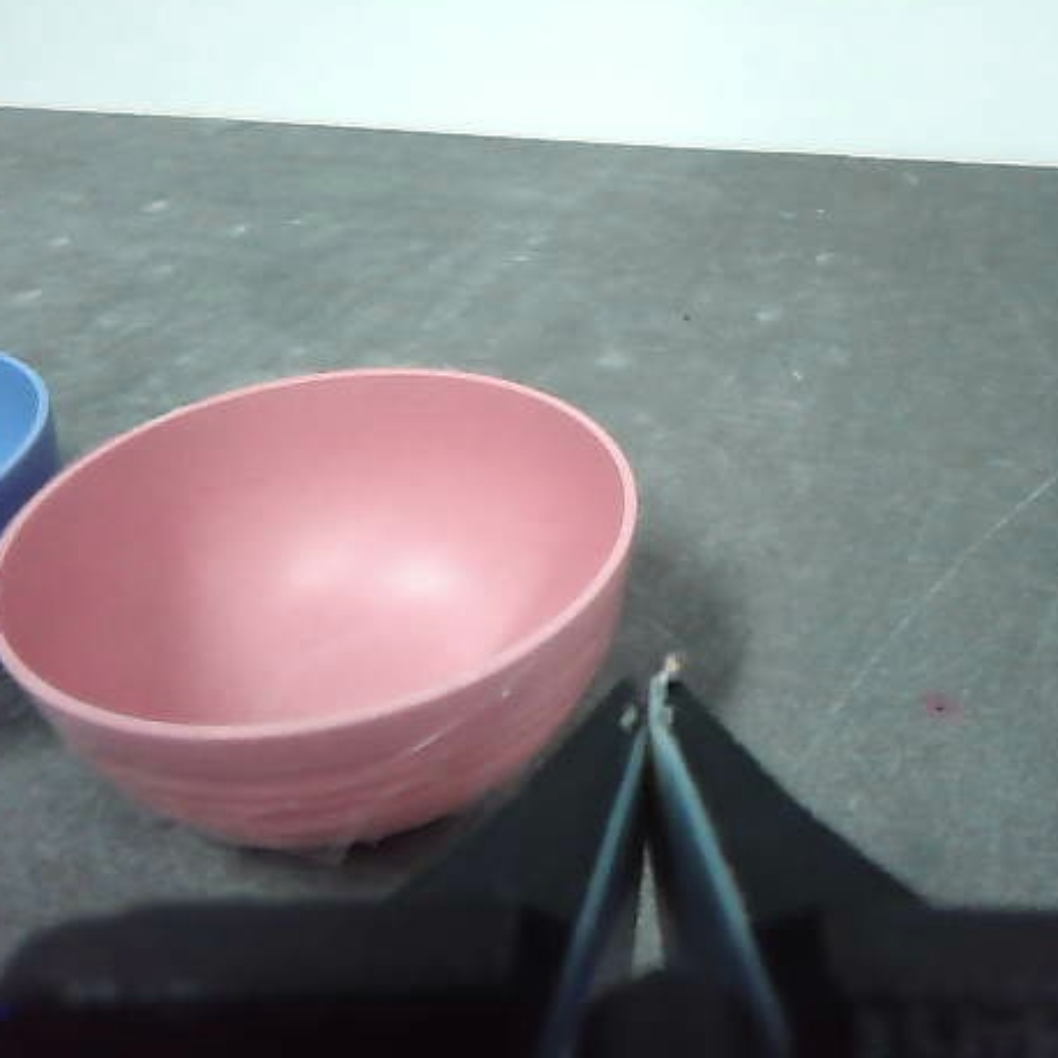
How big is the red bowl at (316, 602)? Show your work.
Actual size ≈ 12.7 cm
Edges: (4, 663), (624, 559)
Size in pixels = √((624 - 4)² + (663 - 559)²) = 629 px
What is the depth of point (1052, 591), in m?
0.33
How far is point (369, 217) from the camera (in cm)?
63.8
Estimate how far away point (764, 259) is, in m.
0.57
